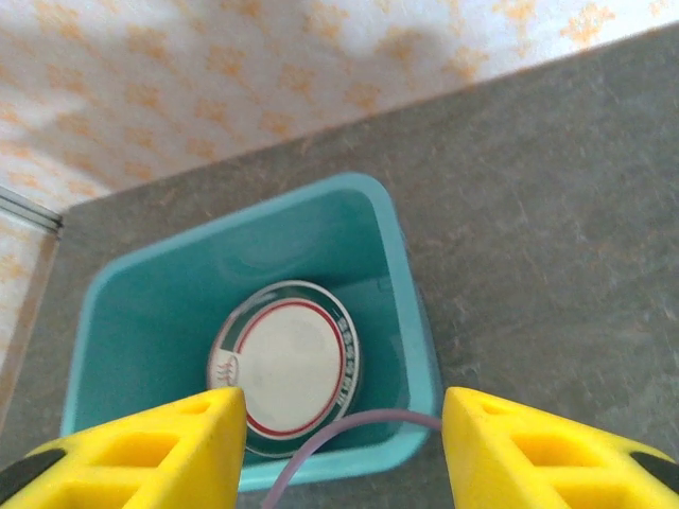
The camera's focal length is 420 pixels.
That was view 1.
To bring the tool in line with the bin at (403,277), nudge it right.
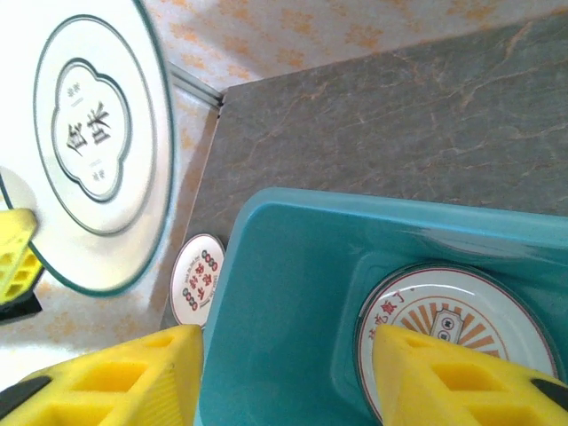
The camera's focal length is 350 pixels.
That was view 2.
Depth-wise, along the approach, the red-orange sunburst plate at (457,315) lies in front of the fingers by 18 cm.
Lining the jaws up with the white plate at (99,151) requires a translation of 10 cm left and 2 cm up.
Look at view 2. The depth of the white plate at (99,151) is 18 cm.
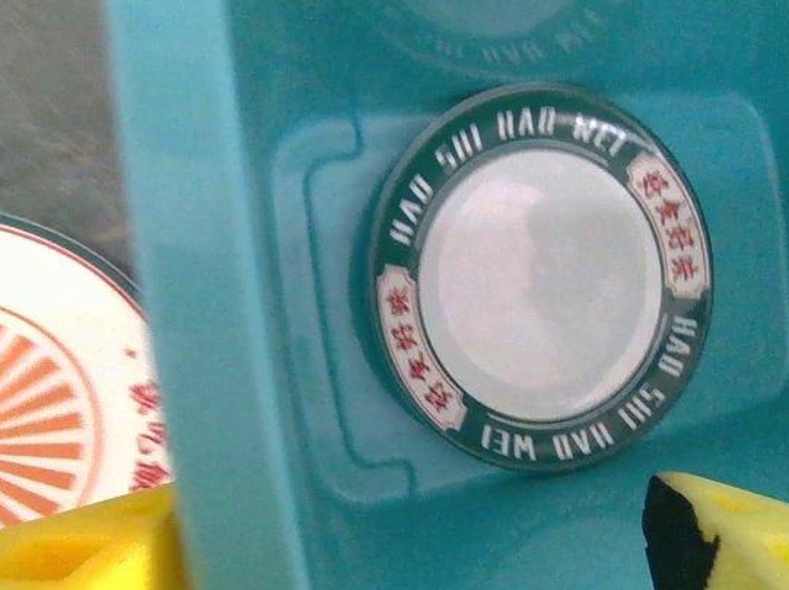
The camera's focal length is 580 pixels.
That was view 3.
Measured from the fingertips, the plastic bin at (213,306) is 5 cm away.
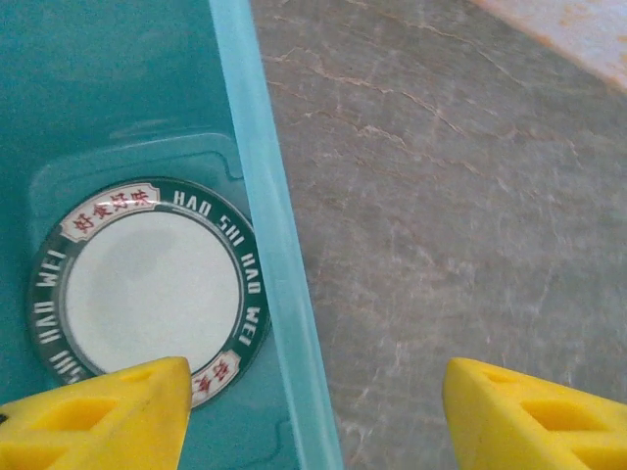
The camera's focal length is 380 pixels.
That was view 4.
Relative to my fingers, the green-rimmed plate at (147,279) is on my left.
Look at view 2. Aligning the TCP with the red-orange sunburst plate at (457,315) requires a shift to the right.
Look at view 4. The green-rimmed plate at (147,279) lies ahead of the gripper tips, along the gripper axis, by 18 cm.
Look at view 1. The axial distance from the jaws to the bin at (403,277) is 19 cm.
